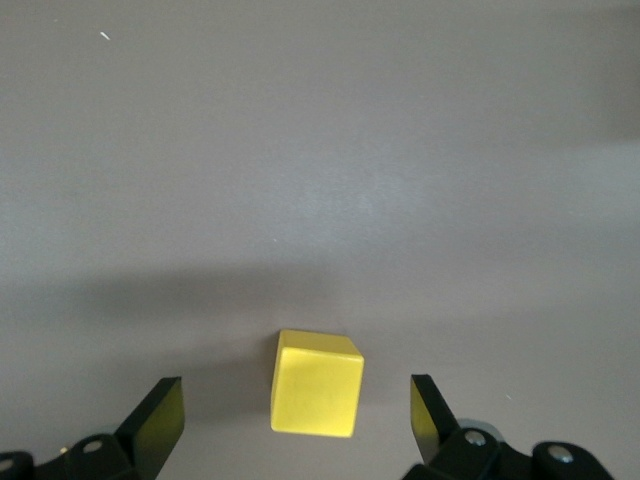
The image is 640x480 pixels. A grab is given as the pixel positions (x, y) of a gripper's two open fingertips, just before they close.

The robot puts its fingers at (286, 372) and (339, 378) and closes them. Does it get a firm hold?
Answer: No

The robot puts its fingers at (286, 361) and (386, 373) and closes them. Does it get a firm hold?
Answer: No

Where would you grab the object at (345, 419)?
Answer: [[258, 369], [365, 381]]

